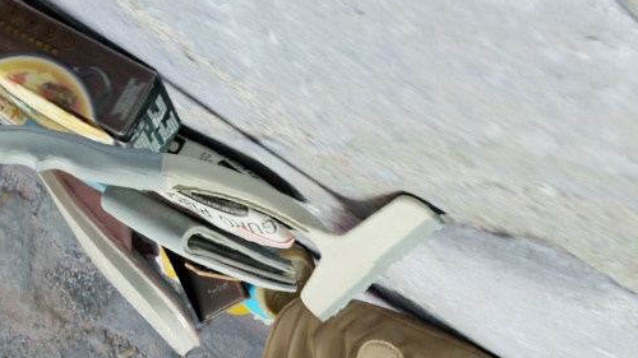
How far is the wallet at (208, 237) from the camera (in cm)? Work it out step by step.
Opposite edges: (101, 198), (296, 283)
Actual span ≈ 15.0 cm
Apparent span = sqrt((296 - 101)^2 + (283 - 198)^2) = 213 px
Focal length ≈ 1170 px
Distance = focal length * actual span / apparent span = 1170 * 15.0 / 213 = 82.4 cm
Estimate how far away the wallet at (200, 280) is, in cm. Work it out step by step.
Opposite edges: (153, 255), (249, 298)
Actual span ≈ 8.5 cm
Apparent span = sqrt((249 - 153)^2 + (298 - 255)^2) = 105 px
Distance = focal length * actual span / apparent span = 1170 * 8.5 / 105 = 94.7 cm
